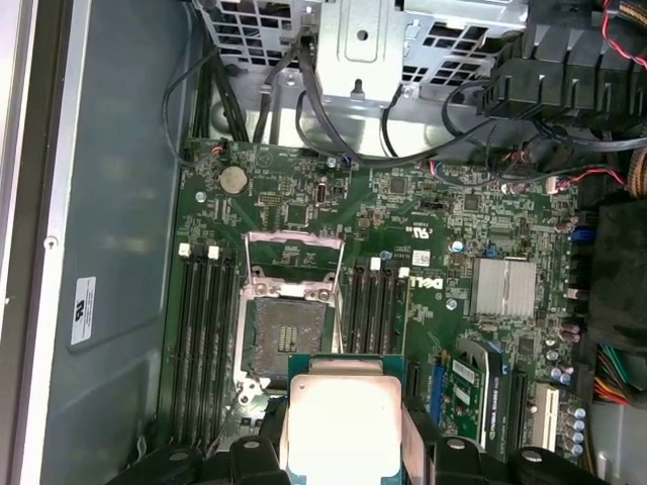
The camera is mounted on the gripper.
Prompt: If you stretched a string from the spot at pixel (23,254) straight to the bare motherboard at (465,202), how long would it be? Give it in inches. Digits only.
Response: 10.8

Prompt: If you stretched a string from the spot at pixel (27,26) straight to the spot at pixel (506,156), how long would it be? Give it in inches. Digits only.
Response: 15.2

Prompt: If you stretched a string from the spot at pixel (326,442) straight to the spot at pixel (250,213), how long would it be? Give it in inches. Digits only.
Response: 7.4

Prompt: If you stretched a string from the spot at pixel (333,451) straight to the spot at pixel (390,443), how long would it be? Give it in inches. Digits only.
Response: 0.8

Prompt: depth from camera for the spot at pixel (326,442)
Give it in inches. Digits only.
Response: 5.8

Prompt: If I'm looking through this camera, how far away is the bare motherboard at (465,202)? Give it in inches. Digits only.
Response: 12.1

